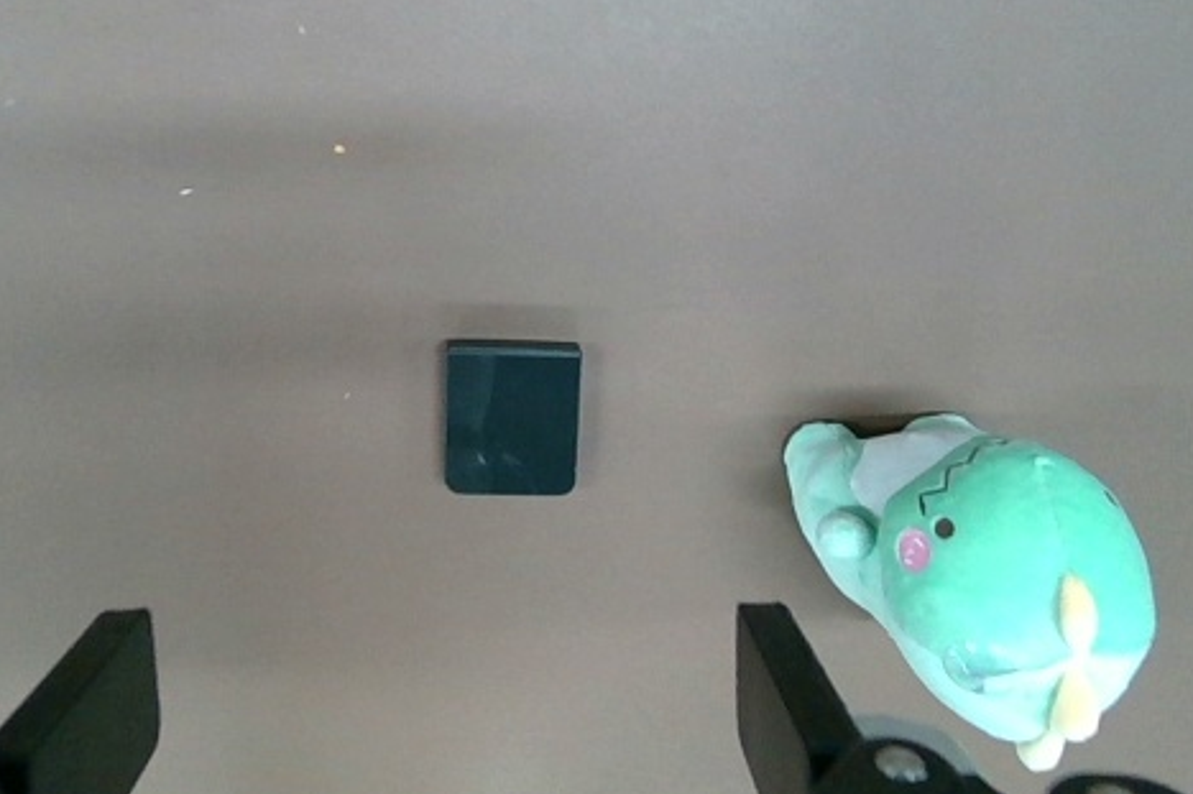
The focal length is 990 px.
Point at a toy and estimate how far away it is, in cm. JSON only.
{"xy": [997, 560], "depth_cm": 37.9}
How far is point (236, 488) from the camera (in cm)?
54.7
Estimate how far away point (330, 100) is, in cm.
50.3
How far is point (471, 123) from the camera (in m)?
0.506
